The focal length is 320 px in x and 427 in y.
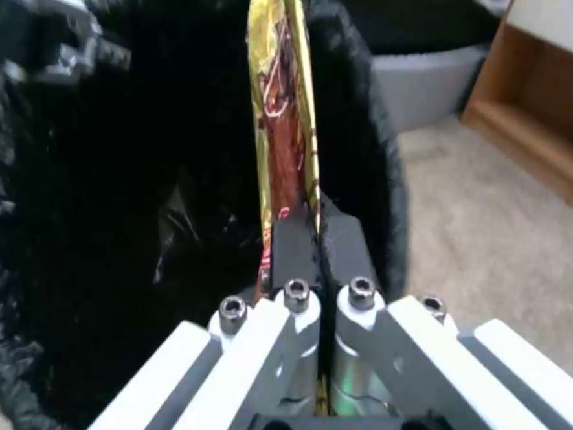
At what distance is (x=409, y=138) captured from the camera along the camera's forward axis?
1.031m

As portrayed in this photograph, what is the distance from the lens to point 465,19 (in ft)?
3.306

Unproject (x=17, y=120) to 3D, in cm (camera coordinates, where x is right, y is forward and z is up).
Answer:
(-16.6, 18.9, 4.4)

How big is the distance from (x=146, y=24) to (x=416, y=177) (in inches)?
32.24

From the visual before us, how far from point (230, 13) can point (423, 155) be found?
872mm

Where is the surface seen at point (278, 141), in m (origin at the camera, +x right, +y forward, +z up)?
(-0.004, 0.138, 0.024)

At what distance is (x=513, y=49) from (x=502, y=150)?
0.876 ft

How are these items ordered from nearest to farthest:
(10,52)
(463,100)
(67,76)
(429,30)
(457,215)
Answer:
(10,52)
(67,76)
(457,215)
(429,30)
(463,100)

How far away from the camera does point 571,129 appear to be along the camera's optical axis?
3.502 ft

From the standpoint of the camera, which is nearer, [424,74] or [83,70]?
[83,70]

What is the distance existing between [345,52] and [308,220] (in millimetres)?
134

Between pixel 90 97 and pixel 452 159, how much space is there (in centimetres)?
101.7

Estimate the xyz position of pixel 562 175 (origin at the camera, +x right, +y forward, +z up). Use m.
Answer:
(0.813, 0.935, 0.088)

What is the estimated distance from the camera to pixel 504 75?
112.6 centimetres

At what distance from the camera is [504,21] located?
1000 mm

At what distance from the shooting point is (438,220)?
795mm

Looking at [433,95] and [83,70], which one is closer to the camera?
[83,70]

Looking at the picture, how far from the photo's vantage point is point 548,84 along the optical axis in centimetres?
112.9

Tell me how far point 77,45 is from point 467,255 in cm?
78.3

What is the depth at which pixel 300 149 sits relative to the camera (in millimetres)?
132

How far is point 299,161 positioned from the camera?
0.133m

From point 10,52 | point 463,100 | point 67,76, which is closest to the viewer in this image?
point 10,52
